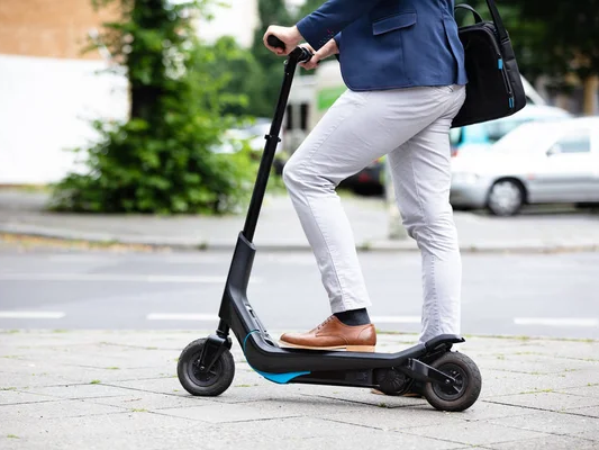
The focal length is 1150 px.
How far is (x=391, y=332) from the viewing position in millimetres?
6762

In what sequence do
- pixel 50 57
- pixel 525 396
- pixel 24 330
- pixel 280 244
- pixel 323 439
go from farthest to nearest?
pixel 50 57 > pixel 280 244 > pixel 24 330 > pixel 525 396 > pixel 323 439

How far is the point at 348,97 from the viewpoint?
426cm

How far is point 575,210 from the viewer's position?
20709mm

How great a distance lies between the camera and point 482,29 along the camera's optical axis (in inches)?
172

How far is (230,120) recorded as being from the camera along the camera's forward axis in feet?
58.7

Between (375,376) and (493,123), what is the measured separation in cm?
1845

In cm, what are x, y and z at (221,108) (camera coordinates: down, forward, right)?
(-185, 1826, -123)

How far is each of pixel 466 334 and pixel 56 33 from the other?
2348 centimetres

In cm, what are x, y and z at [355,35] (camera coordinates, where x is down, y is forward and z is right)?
(-70, 424, 21)

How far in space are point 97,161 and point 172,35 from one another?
7.61 ft

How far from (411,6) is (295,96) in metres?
31.2

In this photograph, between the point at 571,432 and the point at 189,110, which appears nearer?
the point at 571,432

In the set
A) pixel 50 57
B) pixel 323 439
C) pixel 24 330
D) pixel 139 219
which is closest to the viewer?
pixel 323 439

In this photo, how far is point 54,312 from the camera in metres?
8.22

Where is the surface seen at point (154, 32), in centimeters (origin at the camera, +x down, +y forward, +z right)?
(-288, 1716, -217)

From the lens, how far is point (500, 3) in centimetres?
2524

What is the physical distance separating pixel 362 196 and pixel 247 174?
1003cm

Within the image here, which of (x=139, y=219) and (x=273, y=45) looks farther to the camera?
(x=139, y=219)

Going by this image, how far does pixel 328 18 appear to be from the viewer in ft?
13.5

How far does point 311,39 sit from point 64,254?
9353mm

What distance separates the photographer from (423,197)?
441cm

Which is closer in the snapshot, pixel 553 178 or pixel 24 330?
pixel 24 330
